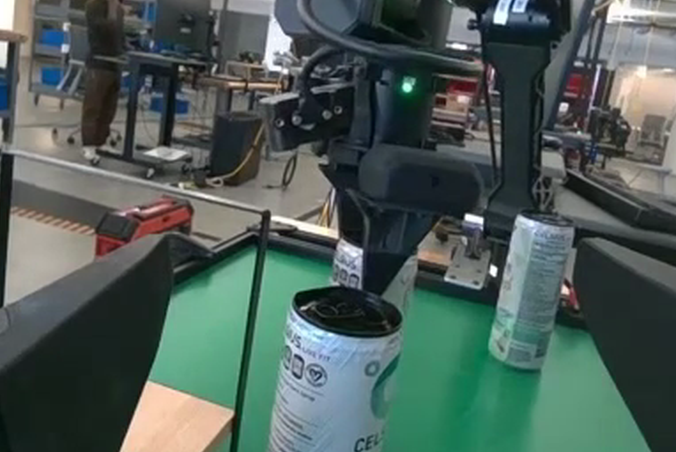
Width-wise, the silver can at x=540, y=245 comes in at 55mm.
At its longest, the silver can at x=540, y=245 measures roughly 154mm.
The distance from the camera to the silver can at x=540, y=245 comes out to 555mm.
